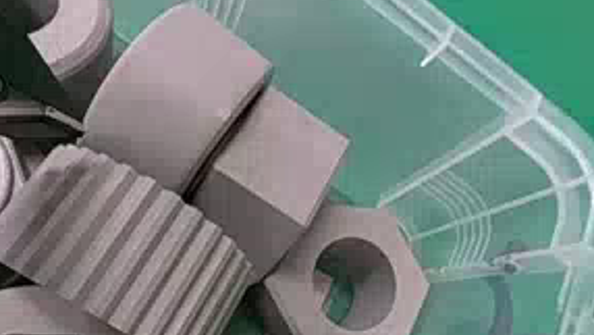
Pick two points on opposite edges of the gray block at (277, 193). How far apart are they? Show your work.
Actual span ≈ 4.8 cm
Endpoints: (221, 154), (313, 219)
Span in the image = √((313 - 221)² + (219 - 154)²) = 113 px
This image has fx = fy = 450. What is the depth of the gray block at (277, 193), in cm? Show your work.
Distance from the camera = focal length × actual span / span in the image = 450 × 4.8 / 113 = 19.1 cm
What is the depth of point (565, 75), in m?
0.423
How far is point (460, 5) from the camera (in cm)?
40.6
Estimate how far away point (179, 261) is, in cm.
16.4
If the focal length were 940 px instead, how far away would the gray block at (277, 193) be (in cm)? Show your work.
Distance from the camera = focal length × actual span / span in the image = 940 × 4.8 / 113 = 39.9 cm
